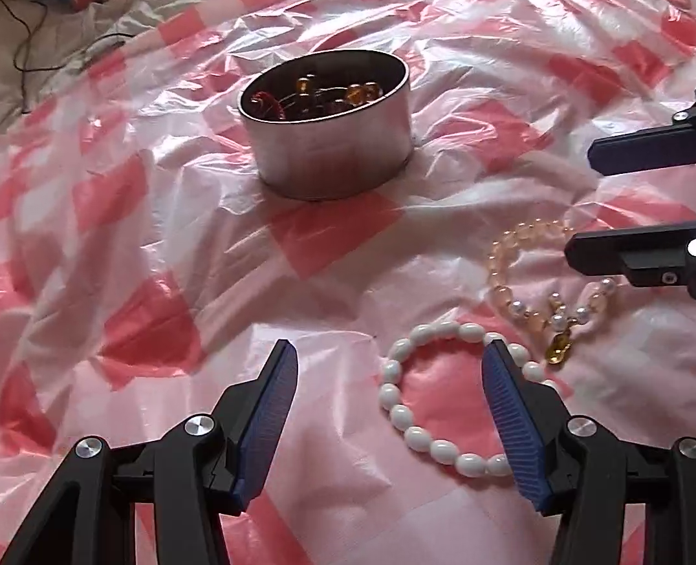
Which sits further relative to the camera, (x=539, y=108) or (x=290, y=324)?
(x=539, y=108)

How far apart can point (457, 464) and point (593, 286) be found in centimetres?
9.6

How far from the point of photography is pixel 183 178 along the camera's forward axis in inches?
8.86

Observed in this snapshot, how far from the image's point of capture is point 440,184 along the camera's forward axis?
7.63 inches

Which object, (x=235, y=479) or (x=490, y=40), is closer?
(x=235, y=479)

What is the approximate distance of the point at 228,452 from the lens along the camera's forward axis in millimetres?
77

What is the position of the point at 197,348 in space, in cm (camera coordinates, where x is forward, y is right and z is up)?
(17.8, -7.1, -3.2)

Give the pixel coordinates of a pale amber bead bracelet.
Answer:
[519,242]

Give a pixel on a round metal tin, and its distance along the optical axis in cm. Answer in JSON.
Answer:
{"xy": [328, 143], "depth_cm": 18.4}

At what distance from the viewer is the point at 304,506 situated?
0.116 meters

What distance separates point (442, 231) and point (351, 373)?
7.6cm

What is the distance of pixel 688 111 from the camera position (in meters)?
0.111

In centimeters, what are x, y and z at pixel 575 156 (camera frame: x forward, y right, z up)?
(20.0, 13.4, 7.4)

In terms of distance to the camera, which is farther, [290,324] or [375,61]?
[375,61]

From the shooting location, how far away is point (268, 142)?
19.1cm

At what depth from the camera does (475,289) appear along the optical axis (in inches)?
6.45

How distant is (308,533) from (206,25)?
0.526 metres

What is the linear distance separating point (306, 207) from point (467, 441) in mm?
135

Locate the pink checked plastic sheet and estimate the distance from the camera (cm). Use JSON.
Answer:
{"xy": [99, 242], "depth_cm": 20.1}

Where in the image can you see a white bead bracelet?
(421, 442)

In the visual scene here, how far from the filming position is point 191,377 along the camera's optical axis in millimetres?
170
